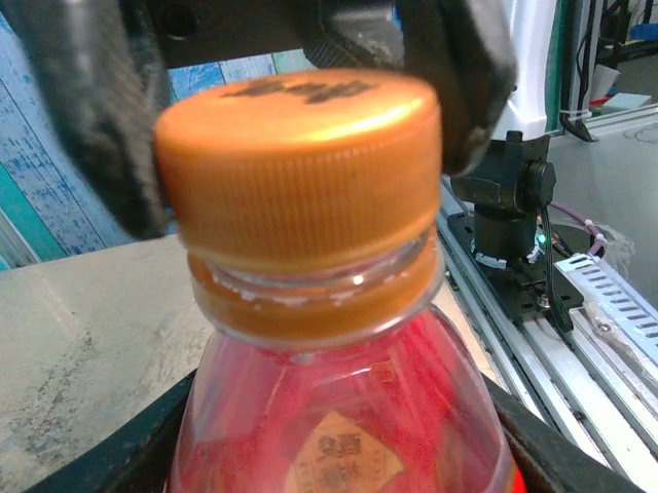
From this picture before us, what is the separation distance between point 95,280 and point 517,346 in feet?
1.903

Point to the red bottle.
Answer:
(339, 412)

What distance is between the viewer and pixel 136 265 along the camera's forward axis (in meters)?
0.617

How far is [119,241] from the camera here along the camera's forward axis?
2.490 ft

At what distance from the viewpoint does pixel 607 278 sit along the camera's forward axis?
1.299 ft

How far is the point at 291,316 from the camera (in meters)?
0.054

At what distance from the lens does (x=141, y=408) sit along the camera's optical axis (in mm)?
379

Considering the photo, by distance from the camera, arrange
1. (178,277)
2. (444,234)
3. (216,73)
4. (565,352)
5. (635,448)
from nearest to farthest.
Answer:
(635,448)
(565,352)
(444,234)
(178,277)
(216,73)

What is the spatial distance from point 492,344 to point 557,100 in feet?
1.692

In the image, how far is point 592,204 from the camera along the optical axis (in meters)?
0.514

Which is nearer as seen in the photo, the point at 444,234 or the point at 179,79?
the point at 444,234

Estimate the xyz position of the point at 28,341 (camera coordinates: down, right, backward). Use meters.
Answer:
(0.120, -0.386, -0.506)

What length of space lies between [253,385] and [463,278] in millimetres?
417

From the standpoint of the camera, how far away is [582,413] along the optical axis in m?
0.293

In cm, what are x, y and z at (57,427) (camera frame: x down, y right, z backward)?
(17.3, -26.2, -37.9)

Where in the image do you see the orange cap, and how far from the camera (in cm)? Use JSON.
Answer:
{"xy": [299, 169], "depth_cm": 4.5}

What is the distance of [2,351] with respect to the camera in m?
0.500

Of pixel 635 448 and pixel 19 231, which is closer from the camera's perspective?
pixel 635 448

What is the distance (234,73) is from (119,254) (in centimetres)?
34.7
